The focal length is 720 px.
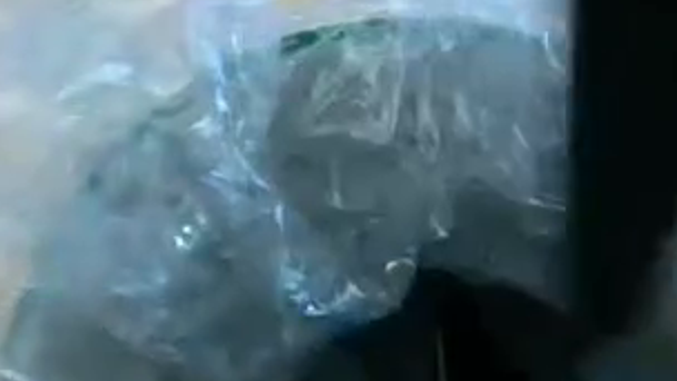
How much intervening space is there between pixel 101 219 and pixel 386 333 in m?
0.079

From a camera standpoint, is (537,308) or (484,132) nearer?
(537,308)

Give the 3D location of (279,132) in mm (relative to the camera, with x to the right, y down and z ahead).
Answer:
(-10, -10, 130)

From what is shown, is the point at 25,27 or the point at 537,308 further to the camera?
the point at 25,27

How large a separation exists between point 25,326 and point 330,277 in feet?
0.192

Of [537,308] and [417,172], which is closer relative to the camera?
[537,308]

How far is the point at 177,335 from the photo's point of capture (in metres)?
0.129

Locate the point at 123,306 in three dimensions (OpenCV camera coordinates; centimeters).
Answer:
(-3.8, 2.1, 13.3)

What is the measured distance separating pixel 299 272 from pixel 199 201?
2.2cm

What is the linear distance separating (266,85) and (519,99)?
0.149ft

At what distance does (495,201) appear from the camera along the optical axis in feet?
0.406

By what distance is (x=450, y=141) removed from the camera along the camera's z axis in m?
0.126

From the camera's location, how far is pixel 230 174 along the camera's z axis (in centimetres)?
13.0

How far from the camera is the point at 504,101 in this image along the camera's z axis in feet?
0.414

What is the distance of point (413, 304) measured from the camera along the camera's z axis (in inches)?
3.31

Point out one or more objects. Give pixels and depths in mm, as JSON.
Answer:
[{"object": "bubble wrap", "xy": [123, 212], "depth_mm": 136}]

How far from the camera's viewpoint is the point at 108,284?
5.29 inches

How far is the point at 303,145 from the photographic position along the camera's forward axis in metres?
0.129
